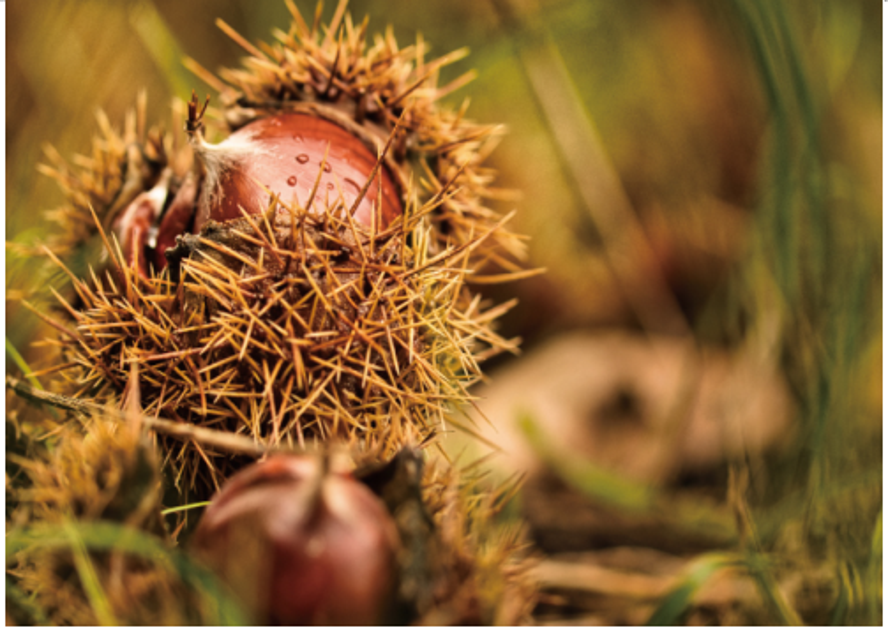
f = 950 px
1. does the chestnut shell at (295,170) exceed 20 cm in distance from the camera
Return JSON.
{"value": false}
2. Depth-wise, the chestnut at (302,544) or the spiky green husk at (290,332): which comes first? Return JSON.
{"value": "chestnut"}
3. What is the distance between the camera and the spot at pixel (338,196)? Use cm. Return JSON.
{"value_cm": 15.3}
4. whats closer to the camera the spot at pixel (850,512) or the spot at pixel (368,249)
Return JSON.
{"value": "spot at pixel (368,249)"}
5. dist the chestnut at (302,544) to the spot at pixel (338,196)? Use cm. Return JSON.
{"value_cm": 6.0}
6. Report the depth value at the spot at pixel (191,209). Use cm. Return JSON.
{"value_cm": 16.3}
